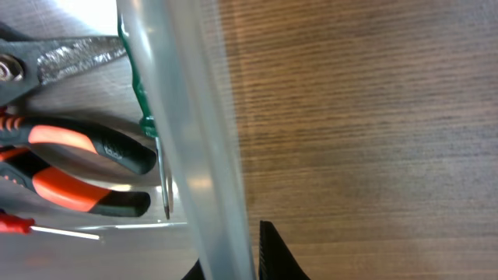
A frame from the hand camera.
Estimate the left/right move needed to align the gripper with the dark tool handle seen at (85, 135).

Just about 8.1cm to the left.

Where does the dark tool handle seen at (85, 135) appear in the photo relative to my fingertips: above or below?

In the photo, the dark tool handle seen at (85, 135) is above the fingertips.

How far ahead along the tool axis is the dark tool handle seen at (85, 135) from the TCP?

Still 4.4cm.

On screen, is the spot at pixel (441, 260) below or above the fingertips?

The spot at pixel (441, 260) appears below the fingertips in the image.

